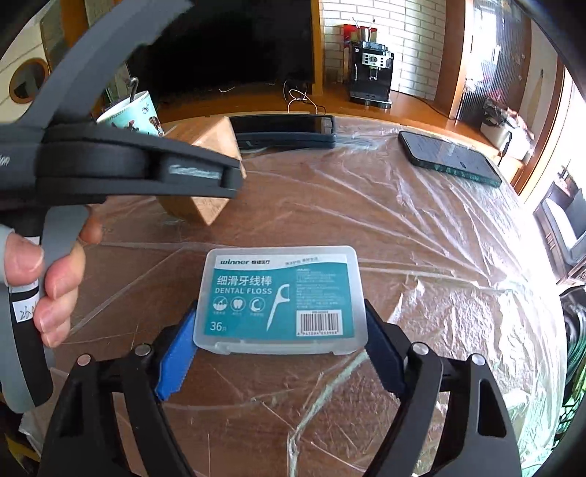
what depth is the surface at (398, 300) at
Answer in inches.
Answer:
Roughly 4.7 inches
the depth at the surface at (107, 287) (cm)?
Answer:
Roughly 13.9 centimetres
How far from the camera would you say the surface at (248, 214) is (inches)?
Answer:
Roughly 6.6 inches
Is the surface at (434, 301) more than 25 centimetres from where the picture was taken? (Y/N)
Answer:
N
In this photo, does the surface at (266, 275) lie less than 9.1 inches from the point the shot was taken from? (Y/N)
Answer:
Y
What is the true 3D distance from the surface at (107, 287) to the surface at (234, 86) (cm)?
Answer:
Roughly 140.2 centimetres
